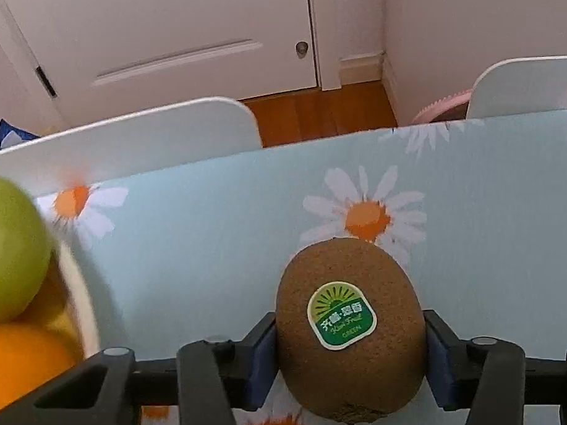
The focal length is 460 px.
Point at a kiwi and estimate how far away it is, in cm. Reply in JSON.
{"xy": [350, 334], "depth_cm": 12.5}
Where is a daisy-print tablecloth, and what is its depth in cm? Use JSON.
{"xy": [544, 186], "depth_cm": 20.8}
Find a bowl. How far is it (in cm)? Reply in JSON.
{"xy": [80, 285], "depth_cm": 14.8}
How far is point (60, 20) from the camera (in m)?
0.921
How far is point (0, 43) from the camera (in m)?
0.885
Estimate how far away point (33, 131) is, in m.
1.073
